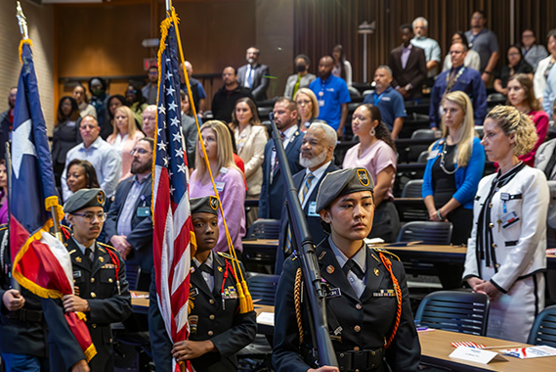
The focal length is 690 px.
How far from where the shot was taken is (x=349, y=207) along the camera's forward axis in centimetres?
211

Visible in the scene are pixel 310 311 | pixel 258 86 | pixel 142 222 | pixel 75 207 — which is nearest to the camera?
pixel 310 311

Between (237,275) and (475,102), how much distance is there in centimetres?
582

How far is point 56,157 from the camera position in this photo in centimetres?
905

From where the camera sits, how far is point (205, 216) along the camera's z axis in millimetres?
2926

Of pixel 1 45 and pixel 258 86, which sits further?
pixel 1 45

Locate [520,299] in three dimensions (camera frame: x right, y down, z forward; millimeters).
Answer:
(1184, 551, 3318)

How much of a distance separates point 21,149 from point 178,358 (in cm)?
145

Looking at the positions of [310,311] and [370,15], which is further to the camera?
[370,15]

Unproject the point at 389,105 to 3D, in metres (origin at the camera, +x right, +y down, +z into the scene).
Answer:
(1.31, -0.95, 8.08)

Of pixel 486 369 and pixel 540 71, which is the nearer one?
pixel 486 369

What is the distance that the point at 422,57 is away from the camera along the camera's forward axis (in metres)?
9.89

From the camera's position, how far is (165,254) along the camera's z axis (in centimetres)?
281

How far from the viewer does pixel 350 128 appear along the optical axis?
1014cm

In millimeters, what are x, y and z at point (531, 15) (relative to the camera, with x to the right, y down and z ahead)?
(4924, -3317, 13322)

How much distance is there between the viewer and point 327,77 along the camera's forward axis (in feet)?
28.8

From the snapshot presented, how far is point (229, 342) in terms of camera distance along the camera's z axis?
108 inches

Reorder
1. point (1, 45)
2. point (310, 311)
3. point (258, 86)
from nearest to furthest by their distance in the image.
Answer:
point (310, 311) → point (258, 86) → point (1, 45)

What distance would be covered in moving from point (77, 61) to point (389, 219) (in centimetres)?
1159

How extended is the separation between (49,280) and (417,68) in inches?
307

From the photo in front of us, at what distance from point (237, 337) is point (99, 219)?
105cm

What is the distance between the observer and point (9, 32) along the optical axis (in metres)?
13.4

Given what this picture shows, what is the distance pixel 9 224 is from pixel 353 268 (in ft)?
6.34
